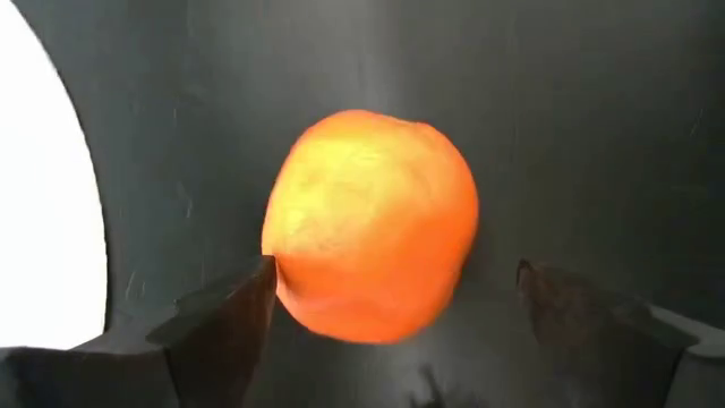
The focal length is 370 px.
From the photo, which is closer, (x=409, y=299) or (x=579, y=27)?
(x=409, y=299)

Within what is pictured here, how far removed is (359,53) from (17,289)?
0.571 feet

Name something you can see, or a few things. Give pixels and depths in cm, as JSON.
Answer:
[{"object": "orange", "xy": [368, 239], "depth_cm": 9.4}]

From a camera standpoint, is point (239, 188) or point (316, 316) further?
point (239, 188)

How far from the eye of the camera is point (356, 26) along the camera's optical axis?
0.153 m

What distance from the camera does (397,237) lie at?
94mm

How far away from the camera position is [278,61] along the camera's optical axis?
15.3cm

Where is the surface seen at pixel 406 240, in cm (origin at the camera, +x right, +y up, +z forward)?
(1.0, -0.9, 9.4)

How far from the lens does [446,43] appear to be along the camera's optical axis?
0.155m

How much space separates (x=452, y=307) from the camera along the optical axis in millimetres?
162

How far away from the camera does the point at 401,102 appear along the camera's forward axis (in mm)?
156

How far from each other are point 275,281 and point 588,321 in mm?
79

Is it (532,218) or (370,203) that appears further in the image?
(532,218)

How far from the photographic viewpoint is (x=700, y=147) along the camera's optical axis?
6.35 inches

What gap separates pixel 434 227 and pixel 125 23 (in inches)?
5.98

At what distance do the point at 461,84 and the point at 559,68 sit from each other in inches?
1.70

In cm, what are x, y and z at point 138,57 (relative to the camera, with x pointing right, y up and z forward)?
(-9.4, 6.2, 15.1)

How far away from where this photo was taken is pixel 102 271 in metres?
0.155
